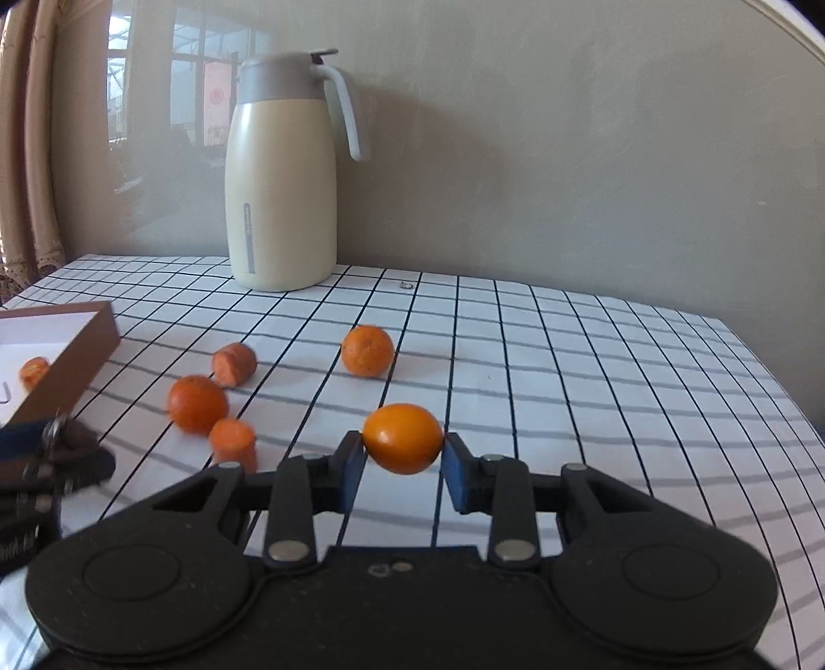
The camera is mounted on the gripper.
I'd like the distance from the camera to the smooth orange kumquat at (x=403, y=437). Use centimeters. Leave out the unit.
14
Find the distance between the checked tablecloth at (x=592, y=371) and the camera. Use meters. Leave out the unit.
0.32
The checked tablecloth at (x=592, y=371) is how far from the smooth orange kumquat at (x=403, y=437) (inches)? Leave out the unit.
10
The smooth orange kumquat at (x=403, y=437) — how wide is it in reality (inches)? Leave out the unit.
1
